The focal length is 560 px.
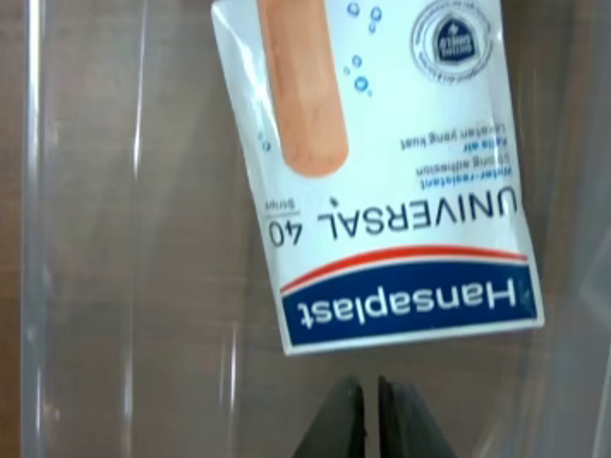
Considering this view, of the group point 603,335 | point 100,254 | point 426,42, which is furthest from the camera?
point 100,254

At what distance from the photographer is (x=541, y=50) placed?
0.177m

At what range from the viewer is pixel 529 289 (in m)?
0.148

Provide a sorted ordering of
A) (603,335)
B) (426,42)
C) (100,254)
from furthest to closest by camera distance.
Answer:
1. (100,254)
2. (603,335)
3. (426,42)

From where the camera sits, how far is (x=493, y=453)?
0.205 metres

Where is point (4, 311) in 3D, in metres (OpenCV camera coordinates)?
(-0.122, 0.033, 0.250)

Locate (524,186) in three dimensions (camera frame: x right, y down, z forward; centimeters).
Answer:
(7.7, -1.5, 18.6)

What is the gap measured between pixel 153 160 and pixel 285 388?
10.1cm

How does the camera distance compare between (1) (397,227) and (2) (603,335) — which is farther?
(2) (603,335)

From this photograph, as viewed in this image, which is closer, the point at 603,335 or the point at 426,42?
the point at 426,42

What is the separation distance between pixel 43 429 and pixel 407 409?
22.3cm

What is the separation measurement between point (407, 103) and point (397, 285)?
51mm

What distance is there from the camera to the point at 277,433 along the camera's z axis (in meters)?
0.227

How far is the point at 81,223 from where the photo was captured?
234 millimetres

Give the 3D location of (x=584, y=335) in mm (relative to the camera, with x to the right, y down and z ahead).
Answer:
(100, 38, 189)

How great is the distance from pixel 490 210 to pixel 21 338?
20.1 centimetres

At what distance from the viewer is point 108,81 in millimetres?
221

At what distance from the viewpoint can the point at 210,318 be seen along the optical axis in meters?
0.226

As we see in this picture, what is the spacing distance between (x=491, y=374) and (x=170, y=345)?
0.411ft

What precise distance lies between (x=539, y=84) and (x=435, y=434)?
5.82 inches

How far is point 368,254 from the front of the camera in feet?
0.516

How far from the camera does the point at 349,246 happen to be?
0.519 ft

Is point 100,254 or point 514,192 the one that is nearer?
point 514,192
